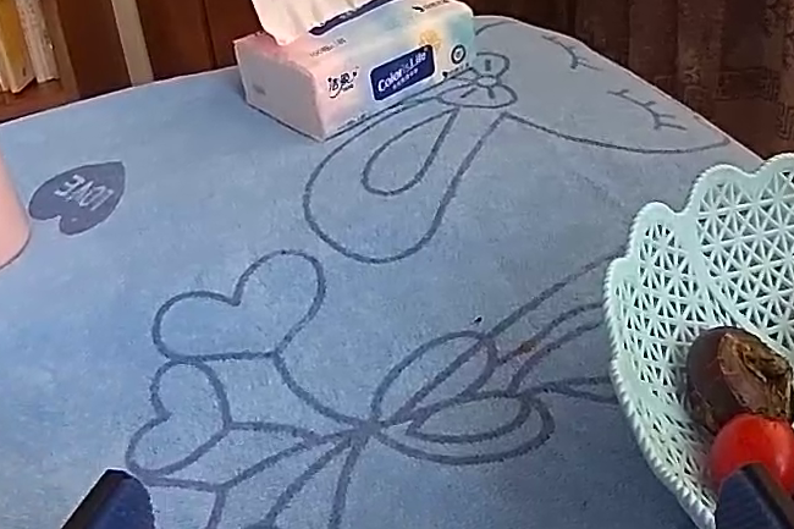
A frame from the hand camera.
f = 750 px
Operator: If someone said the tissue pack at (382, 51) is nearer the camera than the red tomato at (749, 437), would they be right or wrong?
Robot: Wrong
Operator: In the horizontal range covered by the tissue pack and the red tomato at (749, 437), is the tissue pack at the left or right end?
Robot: Left
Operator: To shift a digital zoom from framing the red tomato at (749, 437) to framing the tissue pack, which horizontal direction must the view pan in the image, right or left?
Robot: Left
